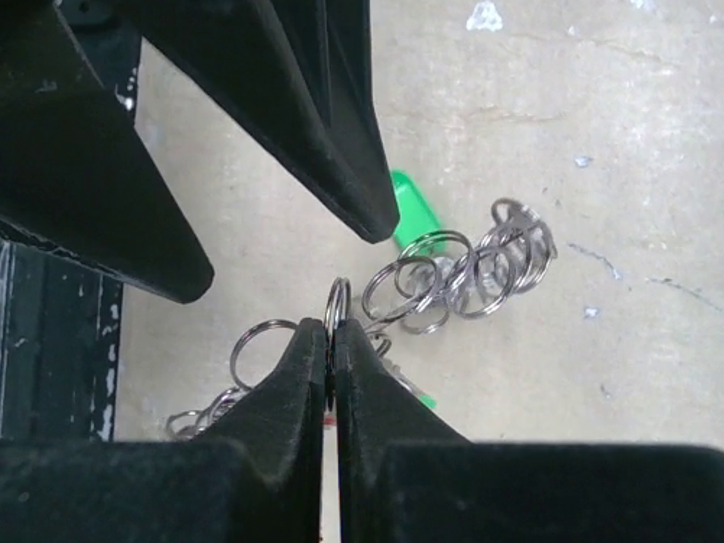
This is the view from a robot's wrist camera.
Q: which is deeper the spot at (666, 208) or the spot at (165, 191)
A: spot at (666, 208)
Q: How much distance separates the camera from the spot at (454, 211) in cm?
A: 30.2
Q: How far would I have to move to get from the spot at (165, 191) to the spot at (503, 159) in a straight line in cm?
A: 18.9
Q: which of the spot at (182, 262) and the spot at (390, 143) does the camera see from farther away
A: spot at (390, 143)
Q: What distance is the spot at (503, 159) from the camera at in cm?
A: 30.2
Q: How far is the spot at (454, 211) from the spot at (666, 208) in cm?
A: 9.7
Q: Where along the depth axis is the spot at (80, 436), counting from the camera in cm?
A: 31.0
